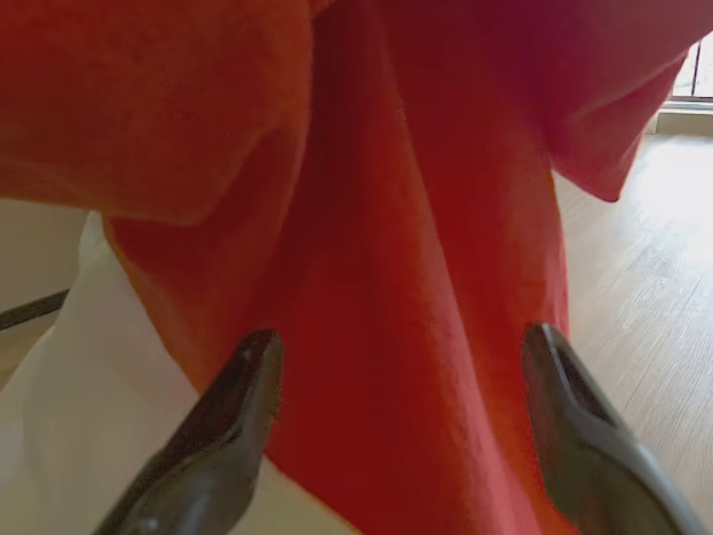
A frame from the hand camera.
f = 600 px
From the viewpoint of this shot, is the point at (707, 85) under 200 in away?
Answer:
yes
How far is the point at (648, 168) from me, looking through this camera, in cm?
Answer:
241.5 cm, roughly.
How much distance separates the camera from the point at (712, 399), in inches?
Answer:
39.0 in or so.
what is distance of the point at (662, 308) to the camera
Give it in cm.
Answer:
129.5 cm, roughly.
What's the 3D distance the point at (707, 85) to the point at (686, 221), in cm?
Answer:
183.0 cm
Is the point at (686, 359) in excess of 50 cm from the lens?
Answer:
yes
